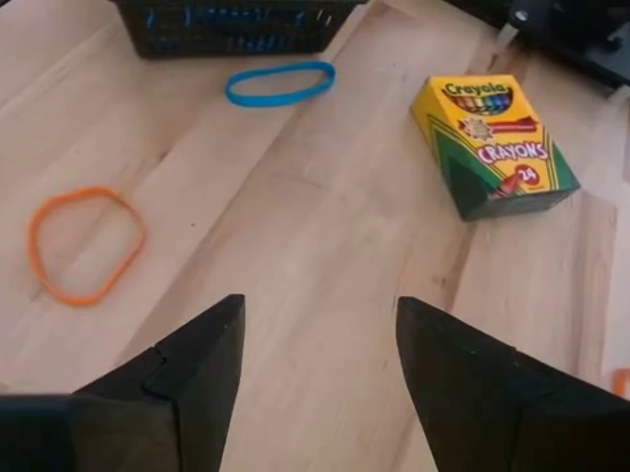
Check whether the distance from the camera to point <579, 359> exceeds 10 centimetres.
yes
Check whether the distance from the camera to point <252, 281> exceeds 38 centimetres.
no
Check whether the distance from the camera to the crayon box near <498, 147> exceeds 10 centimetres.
yes
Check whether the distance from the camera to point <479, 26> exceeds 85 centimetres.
no
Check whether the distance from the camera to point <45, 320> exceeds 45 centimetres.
no
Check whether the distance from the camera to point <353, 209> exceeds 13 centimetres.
yes
